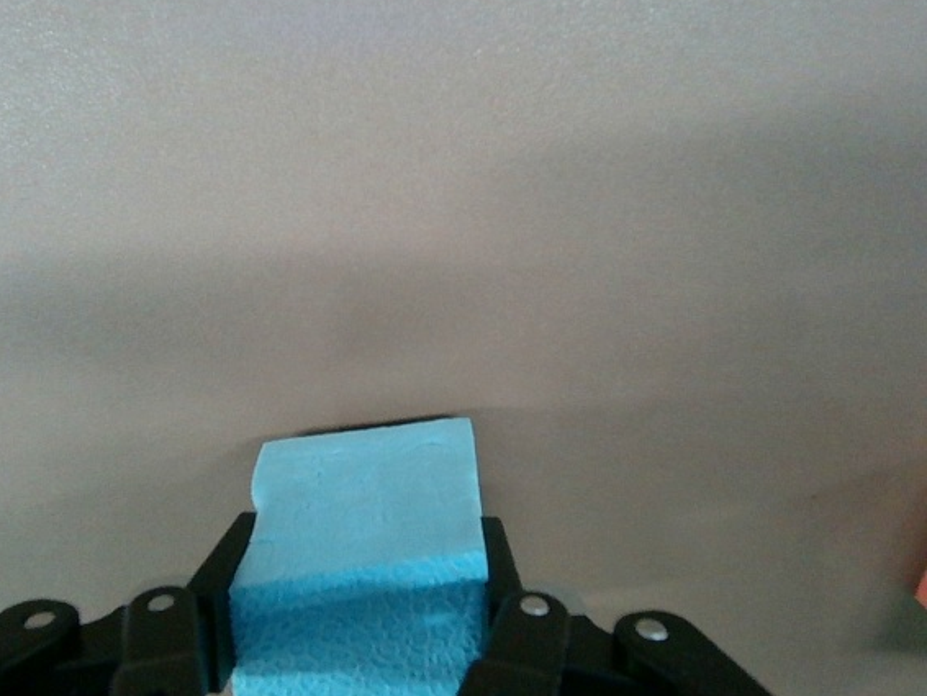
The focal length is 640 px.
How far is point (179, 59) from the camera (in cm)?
15.2
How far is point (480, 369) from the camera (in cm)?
17.6
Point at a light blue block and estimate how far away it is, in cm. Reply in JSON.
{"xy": [357, 588], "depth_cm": 12.2}
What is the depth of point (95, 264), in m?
0.169
